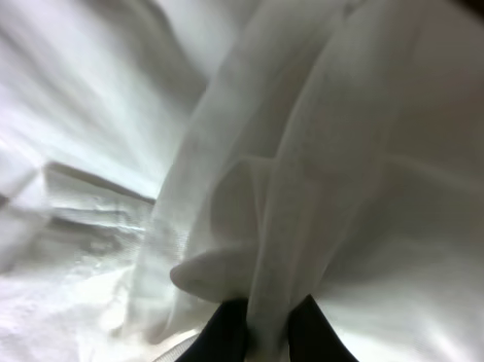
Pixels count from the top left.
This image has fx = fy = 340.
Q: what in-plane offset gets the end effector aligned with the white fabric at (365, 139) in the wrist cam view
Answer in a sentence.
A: The lateral and vertical move bringing the gripper in line with the white fabric is 3cm right and 5cm up.
